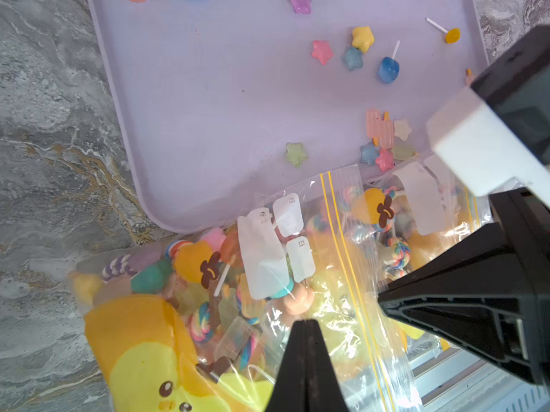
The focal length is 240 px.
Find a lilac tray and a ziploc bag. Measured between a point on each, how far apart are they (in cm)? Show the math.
Lilac tray: pixel (222, 89), depth ≈ 20.2 cm
Ziploc bag: pixel (196, 303), depth ≈ 15.5 cm
Difference in the image plane ≈ 14.9 cm
Depth difference = 20.2 - 15.5 = 4.7 cm
Distance = √(difference in the image plane² + depth difference²) = √(14.9² + 4.7²) = 15.6 cm
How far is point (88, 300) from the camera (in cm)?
15.0
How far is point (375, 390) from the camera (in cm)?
16.1
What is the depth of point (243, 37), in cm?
20.9
